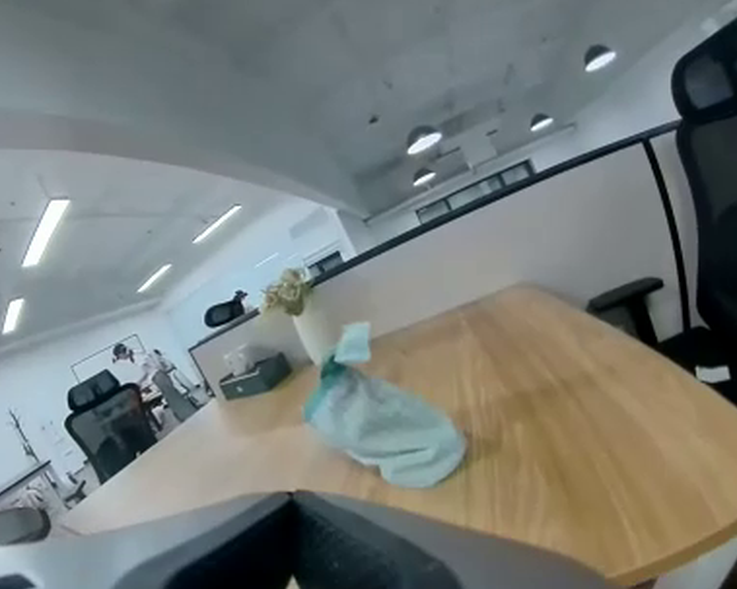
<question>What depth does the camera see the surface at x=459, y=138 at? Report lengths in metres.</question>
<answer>5.950 metres</answer>
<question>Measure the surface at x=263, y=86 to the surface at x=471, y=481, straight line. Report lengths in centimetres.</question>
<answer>405.2 centimetres</answer>
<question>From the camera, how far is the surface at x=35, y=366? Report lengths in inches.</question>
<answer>115.9 inches</answer>
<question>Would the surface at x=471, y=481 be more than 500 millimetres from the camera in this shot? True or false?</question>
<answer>false</answer>
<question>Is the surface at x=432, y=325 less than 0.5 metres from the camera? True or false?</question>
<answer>false</answer>
